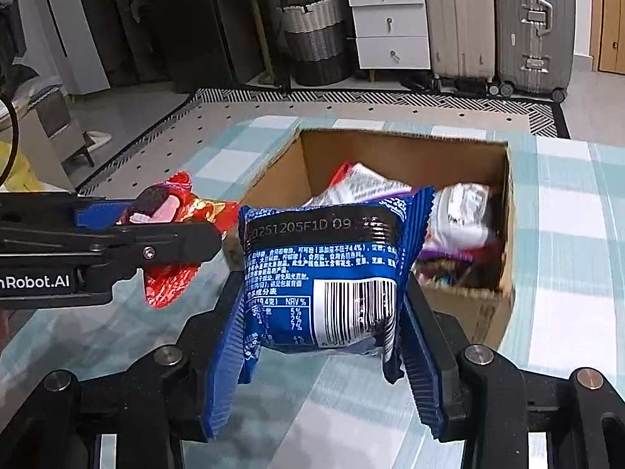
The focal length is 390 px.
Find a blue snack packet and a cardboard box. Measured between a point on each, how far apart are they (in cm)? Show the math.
Blue snack packet: pixel (326, 273), depth ~ 9.9 cm
Cardboard box: pixel (301, 171), depth ~ 37.5 cm
Gap across the image ~ 4.4 cm
Depth gap = 37.5 - 9.9 = 27.6 cm
Total distance = sqrt(gap across the image**2 + depth gap**2) = sqrt(4.4**2 + 27.6**2) = 27.9 cm
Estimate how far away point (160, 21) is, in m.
2.037
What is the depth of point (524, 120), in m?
1.354
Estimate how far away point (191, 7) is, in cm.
187.1
